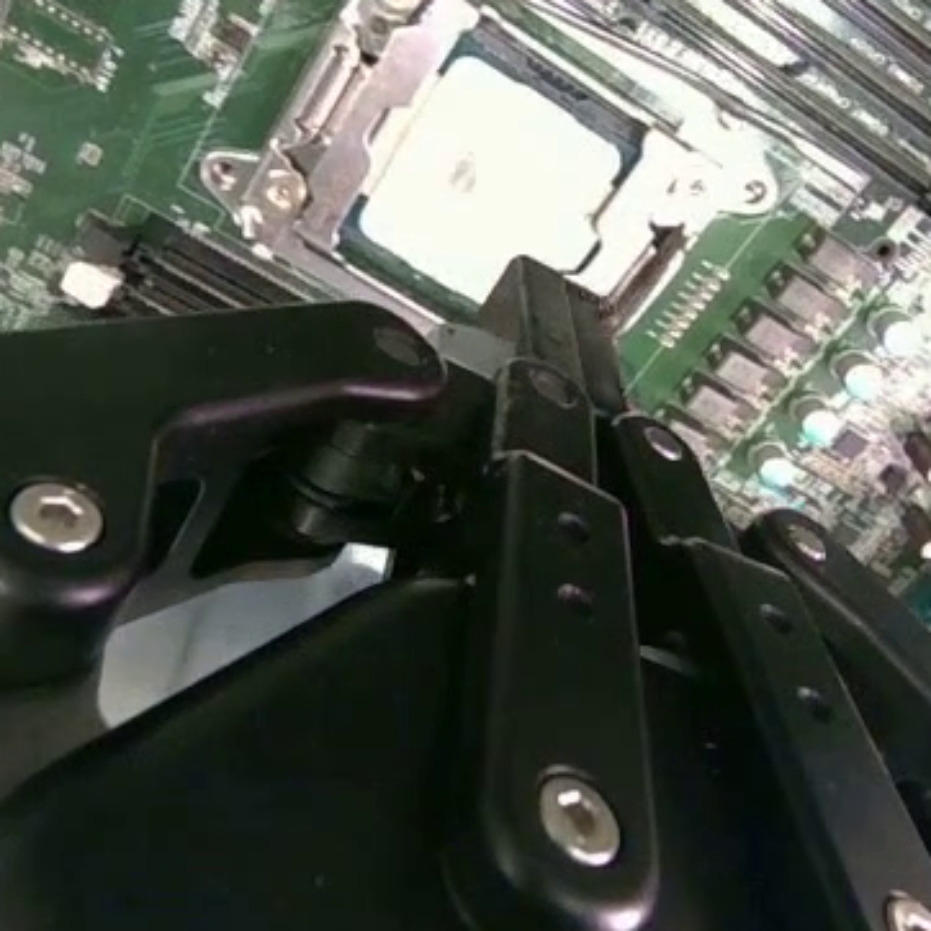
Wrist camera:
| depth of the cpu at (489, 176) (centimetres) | 20.4 |
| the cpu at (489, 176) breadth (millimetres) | 45 |
